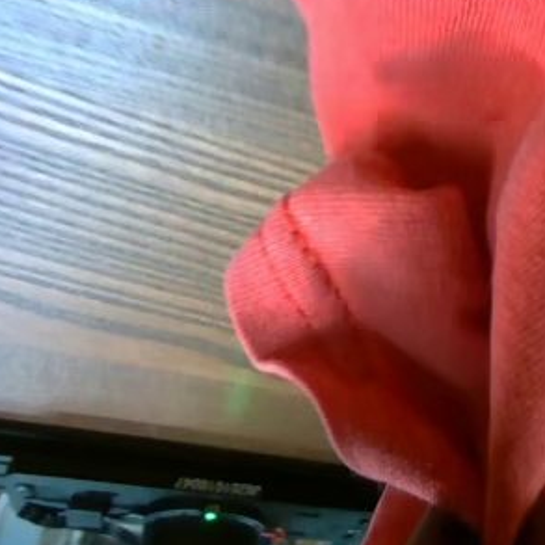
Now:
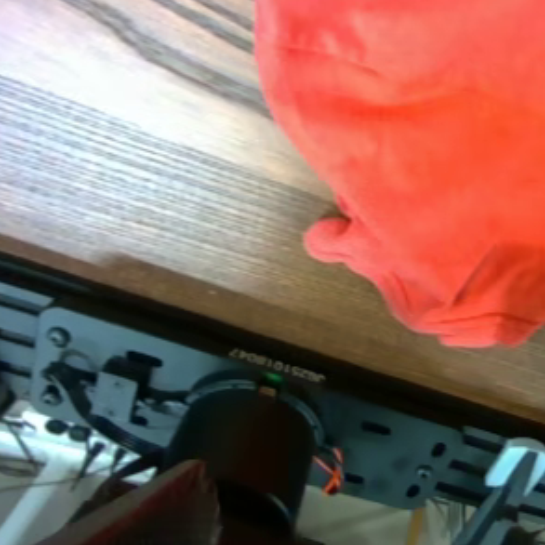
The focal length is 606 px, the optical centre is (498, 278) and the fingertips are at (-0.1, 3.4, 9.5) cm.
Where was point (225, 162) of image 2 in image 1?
[140, 366]
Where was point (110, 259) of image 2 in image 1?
[53, 413]
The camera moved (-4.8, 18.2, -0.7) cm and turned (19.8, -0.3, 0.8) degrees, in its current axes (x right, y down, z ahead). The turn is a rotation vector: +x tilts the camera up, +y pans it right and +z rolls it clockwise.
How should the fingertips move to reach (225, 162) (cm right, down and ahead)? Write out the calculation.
Same point in image 1: (140, 366)
Lens distortion: small
Corrected for the turn = (140, 366) rotated by (-19.8, 0.3, -0.8) degrees = (104, 606)
Shift in y = 606 - 162 = 444 px
Pixels from centre = 606 - 278 = 328 px
Depth = (focal length * move down - pixels from centre * move ahead) / shift = (606 * 18.2 - 328 * (-0.7)) / 444 = (11029.2 - (-229.6)) / 444 = 11258.8 / 444 = 25.4 cm
Right of the camera = (x - centre x) * depth / focal length = (225 - 498) * 25.4 / 606 = -11.4 cm
Down from the camera = (y - centre y) * depth / focal length = (162 - 278) * 25.4 / 606 = -4.9 cm
Offset = (right, down, depth) - fingertips = (-11.4, -4.9, 25.4) - (-0.1, 3.4, 9.5) = (-11.3, -8.3, 15.9) cm
Between the fingers? no
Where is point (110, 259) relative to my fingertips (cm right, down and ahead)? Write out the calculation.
Same point in image 1: (53, 413)
Lens distortion: small
Corrected for the turn = (53, 413) rotated by (-19.8, 0.3, -0.8) degrees = (-8, 669)
Shift in y = 669 - 259 = 410 px
Pixels from centre = 669 - 278 = 391 px
Depth = (focal length * move down - pixels from centre * move ahead) / shift = (606 * 18.2 - 391 * (-0.7)) / 410 = (11029.2 - (-273.7)) / 410 = 11302.9 / 410 = 27.6 cm
Right of the camera = (x - centre x) * depth / focal length = (110 - 498) * 27.6 / 606 = -17.7 cm
Down from the camera = (y - centre y) * depth / focal length = (259 - 278) * 27.6 / 606 = -0.9 cm
Offset = (right, down, depth) - fingertips = (-17.7, -0.9, 27.6) - (-0.1, 3.4, 9.5) = (-17.6, -4.3, 18.1) cm
Between the fingers? no
